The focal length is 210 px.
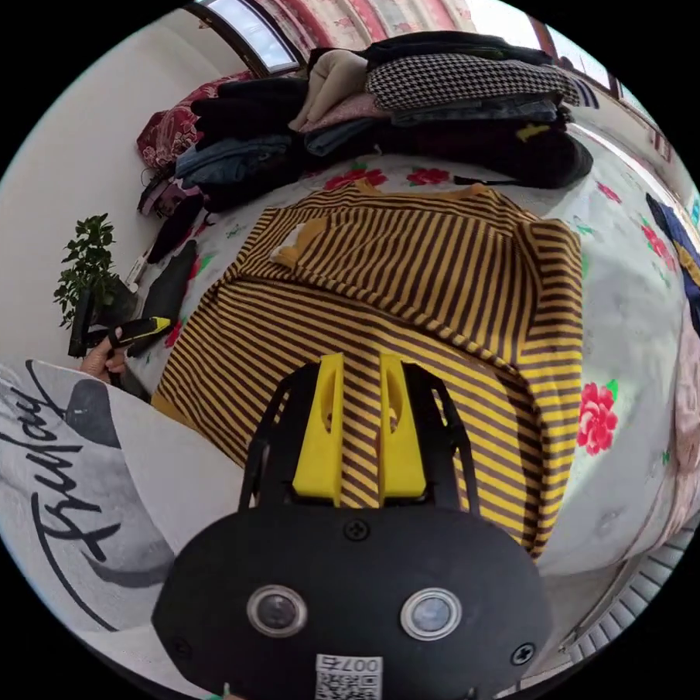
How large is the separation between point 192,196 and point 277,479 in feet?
4.112

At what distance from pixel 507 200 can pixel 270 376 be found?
0.461 m

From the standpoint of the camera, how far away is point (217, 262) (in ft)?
1.522

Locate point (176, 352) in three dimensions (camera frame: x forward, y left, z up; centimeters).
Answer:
(36.3, 36.1, -0.1)

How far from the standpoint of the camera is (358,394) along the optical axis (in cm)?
23.0

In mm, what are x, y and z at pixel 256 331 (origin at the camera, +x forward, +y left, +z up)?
(317, 146, 30)

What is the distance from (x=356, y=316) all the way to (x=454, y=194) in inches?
10.73

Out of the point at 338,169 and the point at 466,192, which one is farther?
the point at 338,169

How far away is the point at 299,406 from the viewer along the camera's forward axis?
8.5cm

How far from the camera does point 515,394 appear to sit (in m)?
0.177

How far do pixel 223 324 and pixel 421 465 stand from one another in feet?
1.278

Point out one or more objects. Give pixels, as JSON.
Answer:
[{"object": "leafy potted plant", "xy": [92, 265]}]

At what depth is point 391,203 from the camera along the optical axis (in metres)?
0.322

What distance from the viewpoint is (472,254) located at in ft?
0.746

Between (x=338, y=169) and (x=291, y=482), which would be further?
(x=338, y=169)

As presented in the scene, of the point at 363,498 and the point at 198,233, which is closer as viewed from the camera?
the point at 363,498

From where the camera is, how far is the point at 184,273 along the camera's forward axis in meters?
0.492

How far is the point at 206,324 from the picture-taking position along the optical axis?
0.364 meters
